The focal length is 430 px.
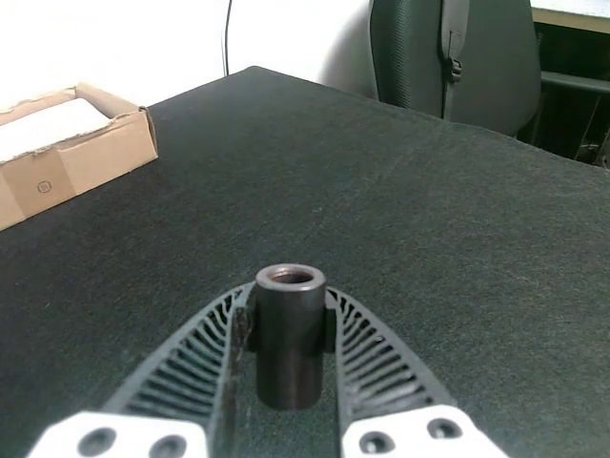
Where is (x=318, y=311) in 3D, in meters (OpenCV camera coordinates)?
(0.001, 0.023, 0.122)

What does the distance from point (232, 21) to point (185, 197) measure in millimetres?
308

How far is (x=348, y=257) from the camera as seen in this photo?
299 mm

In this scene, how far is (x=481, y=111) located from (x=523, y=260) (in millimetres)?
526

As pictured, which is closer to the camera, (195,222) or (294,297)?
(294,297)

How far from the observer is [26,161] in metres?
0.330

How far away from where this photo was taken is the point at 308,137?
439 millimetres

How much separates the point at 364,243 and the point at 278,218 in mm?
73

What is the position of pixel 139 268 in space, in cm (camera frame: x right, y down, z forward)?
(-12.3, 2.8, 30.0)

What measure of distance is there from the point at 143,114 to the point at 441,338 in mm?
313

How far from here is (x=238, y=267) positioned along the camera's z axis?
0.972 ft

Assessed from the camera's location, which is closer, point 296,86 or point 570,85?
point 296,86

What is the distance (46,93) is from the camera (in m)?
0.434

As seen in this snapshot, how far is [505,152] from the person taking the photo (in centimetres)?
40.0

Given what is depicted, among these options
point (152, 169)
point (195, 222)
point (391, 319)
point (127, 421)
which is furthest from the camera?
point (152, 169)

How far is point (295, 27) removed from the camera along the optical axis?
633 mm

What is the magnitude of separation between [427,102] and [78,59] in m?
0.469

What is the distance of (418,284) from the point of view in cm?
27.7

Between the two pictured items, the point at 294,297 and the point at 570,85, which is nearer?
the point at 294,297

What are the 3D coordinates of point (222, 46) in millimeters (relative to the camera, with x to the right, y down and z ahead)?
(-122, -239, 564)

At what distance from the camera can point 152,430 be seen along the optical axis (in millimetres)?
74

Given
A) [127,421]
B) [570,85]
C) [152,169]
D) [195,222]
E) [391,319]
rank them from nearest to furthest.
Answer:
[127,421] → [391,319] → [195,222] → [152,169] → [570,85]
